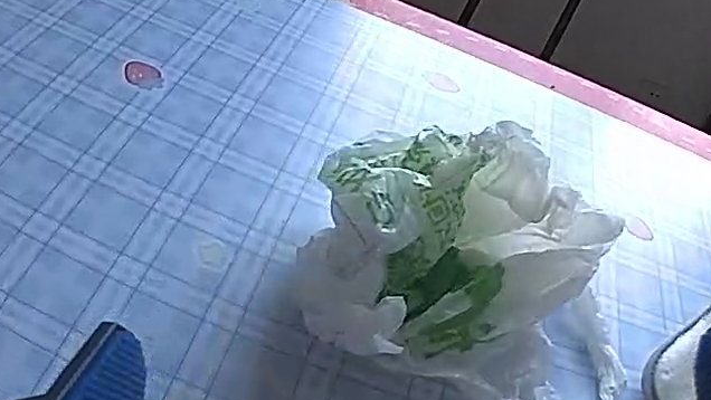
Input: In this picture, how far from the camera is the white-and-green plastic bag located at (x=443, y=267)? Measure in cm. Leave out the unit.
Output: 31.3
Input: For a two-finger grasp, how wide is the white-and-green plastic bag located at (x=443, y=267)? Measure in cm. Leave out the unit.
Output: 12.3
